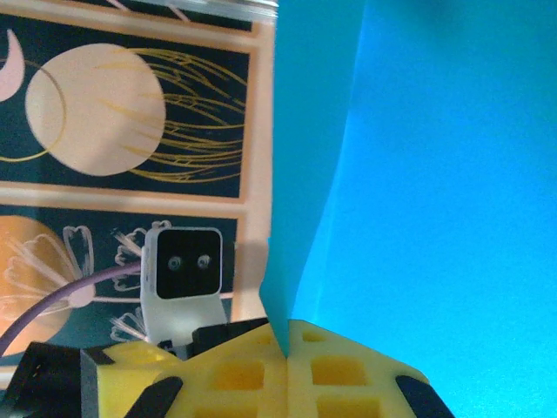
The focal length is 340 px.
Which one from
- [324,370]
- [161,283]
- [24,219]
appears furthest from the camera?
[24,219]

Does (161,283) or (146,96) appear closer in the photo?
(161,283)

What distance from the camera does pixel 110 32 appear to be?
667 mm

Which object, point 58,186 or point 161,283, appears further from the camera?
point 58,186

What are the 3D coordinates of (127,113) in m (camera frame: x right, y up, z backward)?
(-0.300, 0.197, -0.680)

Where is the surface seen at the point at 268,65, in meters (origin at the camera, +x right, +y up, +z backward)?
(-0.021, 0.313, -0.730)

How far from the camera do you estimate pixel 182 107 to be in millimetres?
701

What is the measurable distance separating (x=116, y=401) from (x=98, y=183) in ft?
2.108

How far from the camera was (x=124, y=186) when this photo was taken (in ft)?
2.236

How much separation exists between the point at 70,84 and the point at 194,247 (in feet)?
2.050

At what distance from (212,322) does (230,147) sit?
1.795ft

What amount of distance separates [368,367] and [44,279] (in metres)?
0.759

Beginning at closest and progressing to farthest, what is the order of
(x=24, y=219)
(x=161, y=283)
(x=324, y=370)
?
(x=324, y=370) → (x=161, y=283) → (x=24, y=219)

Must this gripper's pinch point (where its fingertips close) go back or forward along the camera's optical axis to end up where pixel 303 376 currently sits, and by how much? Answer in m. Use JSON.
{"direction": "back", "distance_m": 0.029}

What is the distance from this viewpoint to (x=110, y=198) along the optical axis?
0.677 meters

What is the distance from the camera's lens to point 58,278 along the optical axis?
26.04 inches

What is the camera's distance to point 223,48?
71.3cm

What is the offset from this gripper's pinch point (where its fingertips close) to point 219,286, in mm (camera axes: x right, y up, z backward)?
(-40, -13, -131)

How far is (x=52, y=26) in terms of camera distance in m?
0.647

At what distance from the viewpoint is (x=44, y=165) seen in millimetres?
653

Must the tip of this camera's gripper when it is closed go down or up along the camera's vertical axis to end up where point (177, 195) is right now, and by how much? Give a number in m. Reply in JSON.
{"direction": "up", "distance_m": 0.070}

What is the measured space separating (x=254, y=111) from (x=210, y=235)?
0.556 meters

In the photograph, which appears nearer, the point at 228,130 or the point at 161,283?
the point at 161,283

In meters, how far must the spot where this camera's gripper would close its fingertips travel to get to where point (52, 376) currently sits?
0.196

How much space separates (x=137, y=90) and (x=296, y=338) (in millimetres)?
722

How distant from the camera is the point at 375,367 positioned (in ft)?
0.217

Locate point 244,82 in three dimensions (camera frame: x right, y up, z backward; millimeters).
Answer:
(-72, 275, -722)
